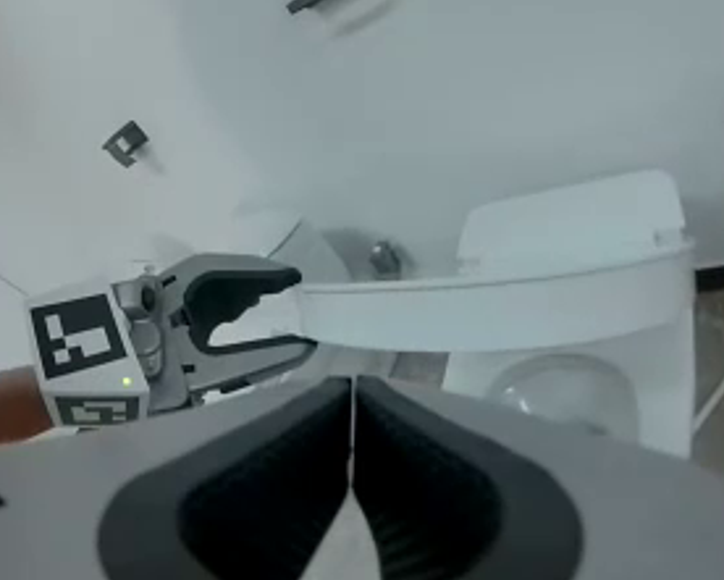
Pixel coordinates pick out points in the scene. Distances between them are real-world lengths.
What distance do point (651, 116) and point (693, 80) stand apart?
0.102 metres

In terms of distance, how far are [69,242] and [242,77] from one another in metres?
1.904

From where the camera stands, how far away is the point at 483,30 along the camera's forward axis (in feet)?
1.942

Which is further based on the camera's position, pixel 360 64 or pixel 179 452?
pixel 360 64

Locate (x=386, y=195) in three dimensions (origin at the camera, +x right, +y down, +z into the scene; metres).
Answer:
(0.069, -0.252, 1.047)

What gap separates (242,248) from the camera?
3.364ft

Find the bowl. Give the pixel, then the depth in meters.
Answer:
[567, 397], 0.497 meters

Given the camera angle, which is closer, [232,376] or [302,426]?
[302,426]

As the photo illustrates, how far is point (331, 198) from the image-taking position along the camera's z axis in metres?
1.149

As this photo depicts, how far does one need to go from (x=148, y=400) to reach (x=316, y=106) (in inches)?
32.81

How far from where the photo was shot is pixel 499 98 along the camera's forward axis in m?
0.692

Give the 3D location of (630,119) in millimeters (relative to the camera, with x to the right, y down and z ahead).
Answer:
(510, -293, 614)

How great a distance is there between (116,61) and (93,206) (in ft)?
4.675

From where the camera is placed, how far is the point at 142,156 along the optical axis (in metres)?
1.432

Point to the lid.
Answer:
(512, 290)

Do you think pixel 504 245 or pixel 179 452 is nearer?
pixel 179 452

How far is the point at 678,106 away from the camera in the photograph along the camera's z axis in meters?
0.554

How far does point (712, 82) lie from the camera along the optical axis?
49.1cm

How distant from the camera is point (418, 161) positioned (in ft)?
2.972
